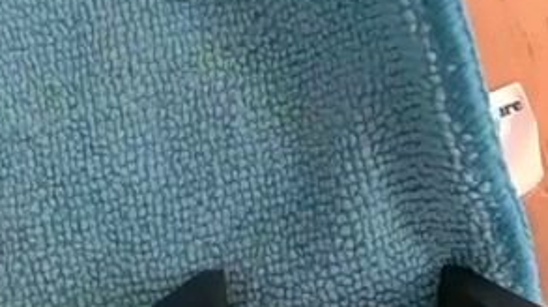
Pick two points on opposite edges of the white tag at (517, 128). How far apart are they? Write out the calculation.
Real span ≈ 1.9 cm
Opposite edges: (505, 85), (534, 189)
Apparent span = √((534 - 505)² + (189 - 85)²) = 108 px
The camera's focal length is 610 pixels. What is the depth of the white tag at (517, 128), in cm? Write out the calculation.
Distance from the camera = focal length × real span / apparent span = 610 × 1.9 / 108 = 10.7 cm
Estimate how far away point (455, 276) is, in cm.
10.2
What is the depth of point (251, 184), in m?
0.11
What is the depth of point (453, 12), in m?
0.10
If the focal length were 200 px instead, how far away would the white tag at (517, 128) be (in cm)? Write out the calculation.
Distance from the camera = focal length × real span / apparent span = 200 × 1.9 / 108 = 3.5 cm
